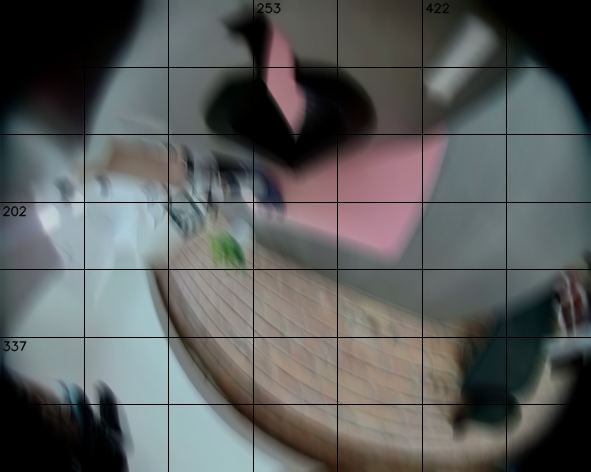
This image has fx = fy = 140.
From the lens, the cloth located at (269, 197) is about 28.3 cm away.
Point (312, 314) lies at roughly 52.4 cm from the camera.
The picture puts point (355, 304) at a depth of 50.4 cm.
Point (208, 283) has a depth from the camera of 73.0 cm.
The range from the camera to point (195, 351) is 49.8 cm.
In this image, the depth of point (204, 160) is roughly 19.7 cm.
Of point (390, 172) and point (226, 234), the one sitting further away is point (226, 234).
